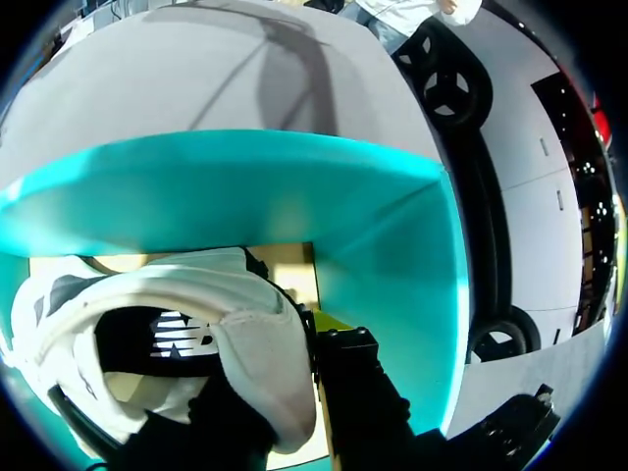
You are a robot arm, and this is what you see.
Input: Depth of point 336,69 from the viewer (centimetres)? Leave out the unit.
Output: 25.8
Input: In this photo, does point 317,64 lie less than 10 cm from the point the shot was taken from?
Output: no
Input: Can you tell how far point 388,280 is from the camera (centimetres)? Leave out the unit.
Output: 9.7
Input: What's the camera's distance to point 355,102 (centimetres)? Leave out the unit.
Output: 25.4
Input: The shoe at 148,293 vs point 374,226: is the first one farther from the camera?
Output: no
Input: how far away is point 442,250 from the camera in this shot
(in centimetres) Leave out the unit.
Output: 6.7
